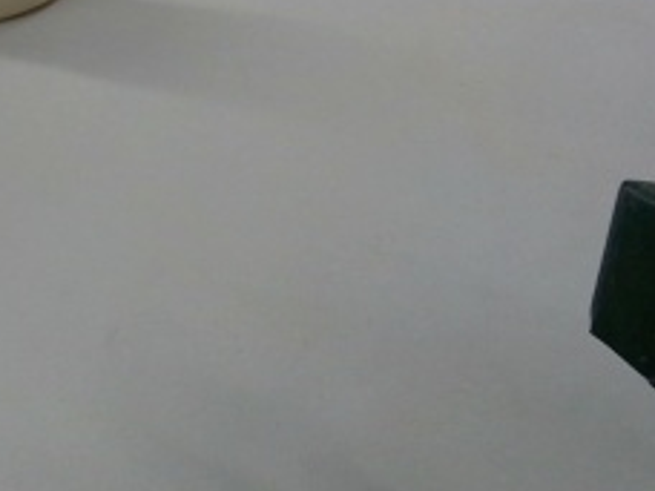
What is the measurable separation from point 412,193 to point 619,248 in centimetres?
12.1

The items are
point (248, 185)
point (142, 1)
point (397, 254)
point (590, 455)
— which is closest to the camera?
point (590, 455)

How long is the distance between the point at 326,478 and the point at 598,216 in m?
0.118

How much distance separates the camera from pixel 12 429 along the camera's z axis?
5.59 inches

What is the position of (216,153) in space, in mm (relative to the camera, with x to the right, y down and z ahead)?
(-41, -34, 228)

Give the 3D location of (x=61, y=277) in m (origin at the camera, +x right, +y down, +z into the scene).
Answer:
(-0.080, 0.010, 0.180)

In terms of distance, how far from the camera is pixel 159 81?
0.269m

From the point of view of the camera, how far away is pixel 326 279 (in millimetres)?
181

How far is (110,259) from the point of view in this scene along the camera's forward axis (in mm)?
186

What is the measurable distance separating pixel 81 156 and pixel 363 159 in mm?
106

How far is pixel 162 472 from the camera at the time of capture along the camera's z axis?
0.135 metres

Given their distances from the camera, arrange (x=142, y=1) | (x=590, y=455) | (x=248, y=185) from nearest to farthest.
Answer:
(x=590, y=455) → (x=248, y=185) → (x=142, y=1)

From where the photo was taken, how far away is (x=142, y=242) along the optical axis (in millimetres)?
192

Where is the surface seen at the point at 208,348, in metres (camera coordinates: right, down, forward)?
(-0.031, 0.027, 0.161)

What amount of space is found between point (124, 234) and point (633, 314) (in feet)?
0.490

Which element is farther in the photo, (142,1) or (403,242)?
(142,1)

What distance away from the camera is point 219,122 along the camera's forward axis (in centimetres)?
24.5

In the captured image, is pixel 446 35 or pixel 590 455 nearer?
pixel 590 455

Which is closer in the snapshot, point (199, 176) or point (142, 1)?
point (199, 176)

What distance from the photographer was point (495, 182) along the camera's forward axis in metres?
0.214

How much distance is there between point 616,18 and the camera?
31.0 centimetres

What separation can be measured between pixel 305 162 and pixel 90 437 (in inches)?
4.75

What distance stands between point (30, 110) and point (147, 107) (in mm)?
53
